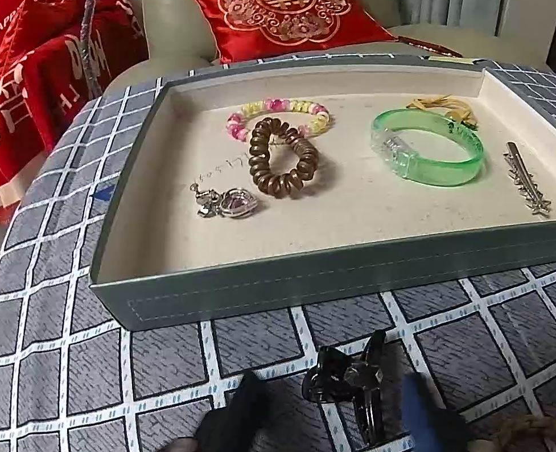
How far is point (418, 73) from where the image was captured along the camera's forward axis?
27.8 centimetres

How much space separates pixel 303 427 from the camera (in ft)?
0.355

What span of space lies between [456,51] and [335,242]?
2.448 ft

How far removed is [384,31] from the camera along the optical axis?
2.462 ft

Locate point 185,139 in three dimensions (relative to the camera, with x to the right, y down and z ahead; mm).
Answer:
(-70, -66, 254)

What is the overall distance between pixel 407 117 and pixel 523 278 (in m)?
0.138

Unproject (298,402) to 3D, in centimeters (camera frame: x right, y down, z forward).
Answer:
(0.6, 6.3, 11.5)

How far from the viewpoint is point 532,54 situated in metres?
0.633

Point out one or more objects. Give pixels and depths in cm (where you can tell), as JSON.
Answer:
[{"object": "green bangle", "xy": [425, 151]}, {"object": "tray", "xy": [307, 283], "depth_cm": 13.1}, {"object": "hairpin", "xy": [525, 181], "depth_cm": 18.2}, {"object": "beaded bracelet", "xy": [278, 115]}, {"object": "heart charm", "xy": [229, 198], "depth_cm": 18.6}, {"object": "coil tie", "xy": [283, 157]}]

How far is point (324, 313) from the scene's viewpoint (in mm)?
141

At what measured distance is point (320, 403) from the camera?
0.114m

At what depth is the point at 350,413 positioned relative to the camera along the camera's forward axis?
0.359 feet

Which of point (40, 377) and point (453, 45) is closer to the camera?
point (40, 377)

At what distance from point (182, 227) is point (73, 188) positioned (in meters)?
0.130

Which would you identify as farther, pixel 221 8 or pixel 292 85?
pixel 221 8

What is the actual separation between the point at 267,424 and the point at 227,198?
0.116m

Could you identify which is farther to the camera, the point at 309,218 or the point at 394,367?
the point at 309,218

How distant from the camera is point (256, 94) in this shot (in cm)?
28.5
